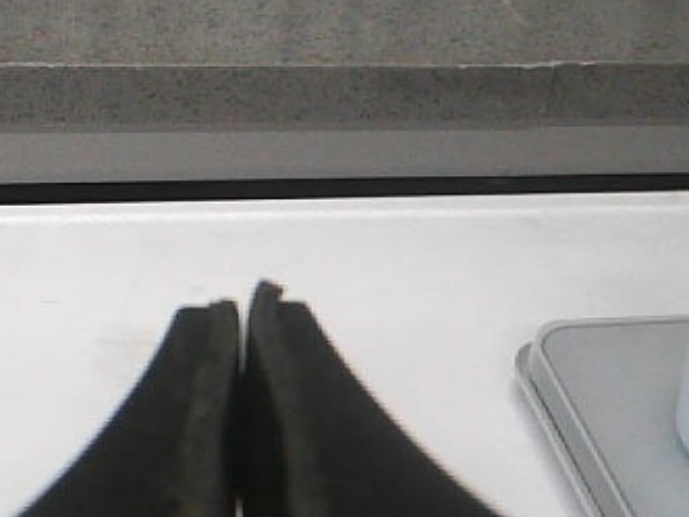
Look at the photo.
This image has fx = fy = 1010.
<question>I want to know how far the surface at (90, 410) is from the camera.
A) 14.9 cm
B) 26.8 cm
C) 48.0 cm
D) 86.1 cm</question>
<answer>C)</answer>
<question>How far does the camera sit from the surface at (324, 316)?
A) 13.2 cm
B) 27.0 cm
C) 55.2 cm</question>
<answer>C)</answer>
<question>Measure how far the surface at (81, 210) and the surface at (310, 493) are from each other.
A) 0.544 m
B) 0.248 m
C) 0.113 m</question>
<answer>A)</answer>
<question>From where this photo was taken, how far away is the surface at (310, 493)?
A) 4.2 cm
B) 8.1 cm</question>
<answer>B)</answer>
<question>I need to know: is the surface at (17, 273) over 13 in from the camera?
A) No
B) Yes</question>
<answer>B)</answer>
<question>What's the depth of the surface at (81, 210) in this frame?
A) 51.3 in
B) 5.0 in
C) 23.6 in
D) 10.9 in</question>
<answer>C)</answer>
